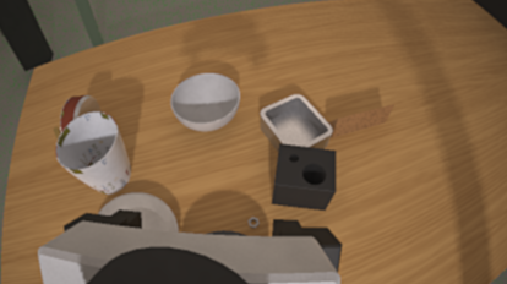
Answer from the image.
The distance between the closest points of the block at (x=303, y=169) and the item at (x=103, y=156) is 19.8 cm.
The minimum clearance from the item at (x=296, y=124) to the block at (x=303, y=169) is 0.7 cm.
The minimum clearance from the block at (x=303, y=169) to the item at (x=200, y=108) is 8.6 cm.
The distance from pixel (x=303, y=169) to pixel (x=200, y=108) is 21.4 cm.
